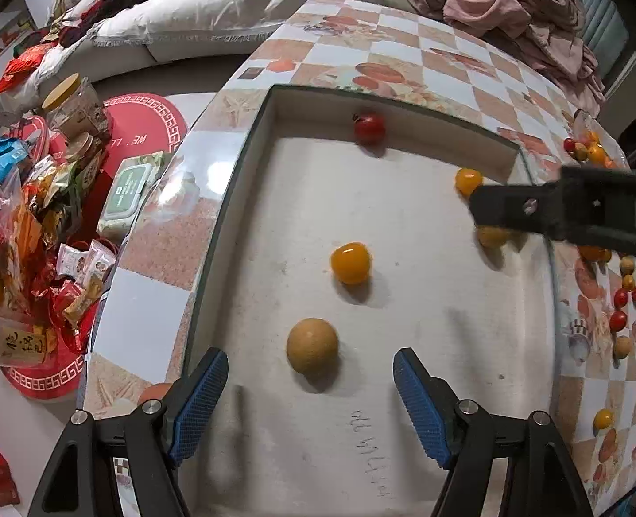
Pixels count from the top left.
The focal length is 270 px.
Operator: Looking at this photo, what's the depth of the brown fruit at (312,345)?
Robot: 12 centimeters
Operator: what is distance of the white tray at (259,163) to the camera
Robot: 18 centimeters
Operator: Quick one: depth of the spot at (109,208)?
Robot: 32 centimeters
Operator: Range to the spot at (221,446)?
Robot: 12 centimeters
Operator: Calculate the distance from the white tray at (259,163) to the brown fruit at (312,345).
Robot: 13 centimeters
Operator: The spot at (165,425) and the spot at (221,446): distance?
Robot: 8 centimeters
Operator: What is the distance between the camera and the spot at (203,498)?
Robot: 10 centimeters
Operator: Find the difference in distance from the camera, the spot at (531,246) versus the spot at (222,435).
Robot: 4 centimeters
